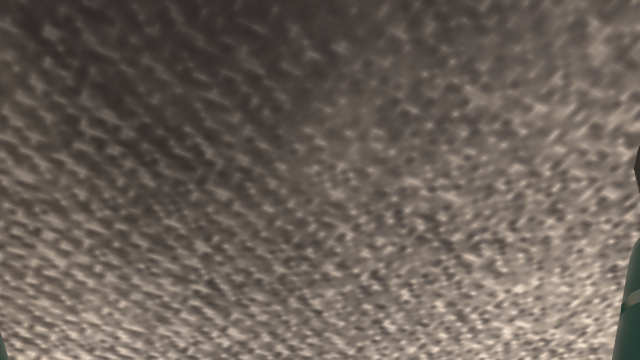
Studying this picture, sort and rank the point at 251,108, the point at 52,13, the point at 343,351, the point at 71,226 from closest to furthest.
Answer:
the point at 52,13, the point at 251,108, the point at 71,226, the point at 343,351

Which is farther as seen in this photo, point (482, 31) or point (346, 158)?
point (346, 158)

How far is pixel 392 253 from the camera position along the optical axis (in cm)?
20.8

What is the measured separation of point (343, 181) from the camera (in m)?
0.185

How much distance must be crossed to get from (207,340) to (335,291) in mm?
58

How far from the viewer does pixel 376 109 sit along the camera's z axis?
16.9 centimetres

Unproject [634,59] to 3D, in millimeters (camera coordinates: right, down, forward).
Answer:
(86, -33, 162)

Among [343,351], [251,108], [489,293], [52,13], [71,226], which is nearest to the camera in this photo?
[52,13]

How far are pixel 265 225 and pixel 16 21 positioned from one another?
0.093 m

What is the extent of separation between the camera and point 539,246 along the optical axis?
0.208 m

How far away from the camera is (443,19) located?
15.2 cm

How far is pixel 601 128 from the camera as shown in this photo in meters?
0.176

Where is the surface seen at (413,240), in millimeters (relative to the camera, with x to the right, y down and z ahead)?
(32, 21, 204)

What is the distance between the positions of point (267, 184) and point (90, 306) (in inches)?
3.53

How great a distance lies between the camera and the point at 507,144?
0.179 meters

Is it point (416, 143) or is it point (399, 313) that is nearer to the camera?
point (416, 143)

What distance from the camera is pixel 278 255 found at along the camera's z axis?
20.6 cm

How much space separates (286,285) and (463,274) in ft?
0.213

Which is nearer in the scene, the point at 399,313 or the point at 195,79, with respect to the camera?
the point at 195,79

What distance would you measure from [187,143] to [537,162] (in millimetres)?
107

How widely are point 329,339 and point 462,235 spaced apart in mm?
73

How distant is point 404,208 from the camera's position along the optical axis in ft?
0.636

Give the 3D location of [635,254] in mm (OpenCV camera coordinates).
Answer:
(39, 9, 73)
